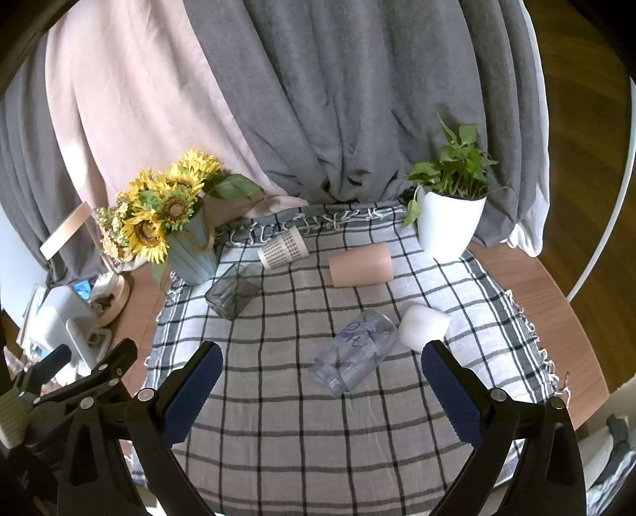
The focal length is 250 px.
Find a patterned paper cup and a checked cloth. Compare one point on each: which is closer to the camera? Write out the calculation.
Patterned paper cup: pixel (288, 248), depth ≈ 47.8 cm
Checked cloth: pixel (270, 445), depth ≈ 26.5 cm
Comparison: 26.5 < 47.8
Closer to the camera: checked cloth
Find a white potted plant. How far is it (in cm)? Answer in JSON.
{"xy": [447, 214], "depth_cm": 37.7}
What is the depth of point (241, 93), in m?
0.363
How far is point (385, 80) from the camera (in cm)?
34.2
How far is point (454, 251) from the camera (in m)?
0.440
